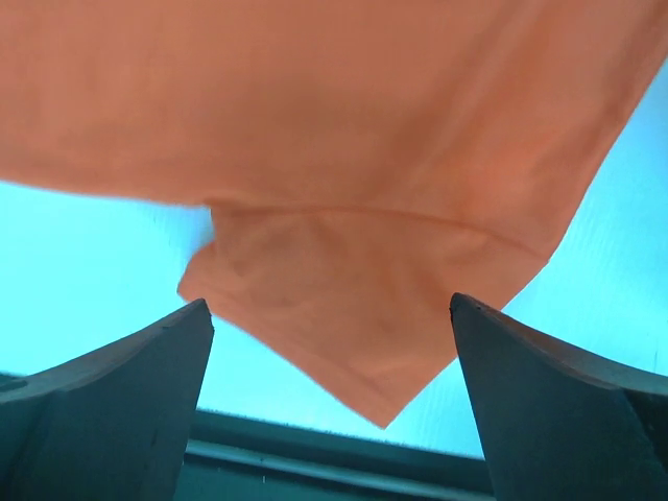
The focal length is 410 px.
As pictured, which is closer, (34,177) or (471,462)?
(34,177)

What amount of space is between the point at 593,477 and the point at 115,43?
0.252m

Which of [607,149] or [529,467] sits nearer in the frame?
[529,467]

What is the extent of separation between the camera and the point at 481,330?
0.388ft

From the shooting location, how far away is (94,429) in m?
0.076

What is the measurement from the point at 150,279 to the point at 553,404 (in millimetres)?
211

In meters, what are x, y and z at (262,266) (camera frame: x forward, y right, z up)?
(0.225, -0.040, -0.006)

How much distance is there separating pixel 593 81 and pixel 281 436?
0.260m

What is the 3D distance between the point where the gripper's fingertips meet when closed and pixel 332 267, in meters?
0.075

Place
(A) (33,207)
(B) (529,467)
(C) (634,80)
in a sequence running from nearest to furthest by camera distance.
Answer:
1. (B) (529,467)
2. (C) (634,80)
3. (A) (33,207)

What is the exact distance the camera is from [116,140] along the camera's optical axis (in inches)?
8.42

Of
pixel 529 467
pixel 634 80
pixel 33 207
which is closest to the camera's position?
pixel 529 467

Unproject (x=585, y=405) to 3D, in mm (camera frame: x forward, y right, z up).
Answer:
(70, 43, -26)

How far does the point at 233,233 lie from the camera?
0.222 m

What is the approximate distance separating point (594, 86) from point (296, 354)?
209mm

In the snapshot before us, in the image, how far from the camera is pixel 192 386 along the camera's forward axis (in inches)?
4.98

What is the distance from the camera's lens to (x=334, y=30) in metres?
0.199

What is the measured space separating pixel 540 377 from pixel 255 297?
0.553 ft

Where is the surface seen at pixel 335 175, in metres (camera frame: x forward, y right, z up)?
(0.213, 0.000, 0.042)

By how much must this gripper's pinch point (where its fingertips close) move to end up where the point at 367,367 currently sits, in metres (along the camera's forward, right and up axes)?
(0.085, 0.020, -0.047)

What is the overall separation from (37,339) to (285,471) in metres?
0.169

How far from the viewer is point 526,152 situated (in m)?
0.208

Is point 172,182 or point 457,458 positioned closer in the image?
point 172,182

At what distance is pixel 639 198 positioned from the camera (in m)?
0.210

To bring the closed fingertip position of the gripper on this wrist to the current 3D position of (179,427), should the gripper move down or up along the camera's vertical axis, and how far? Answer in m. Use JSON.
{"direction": "down", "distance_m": 0.031}

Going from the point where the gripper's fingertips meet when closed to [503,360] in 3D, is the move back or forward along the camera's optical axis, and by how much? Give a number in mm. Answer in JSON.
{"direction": "back", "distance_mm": 47}

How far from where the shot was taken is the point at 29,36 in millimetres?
205
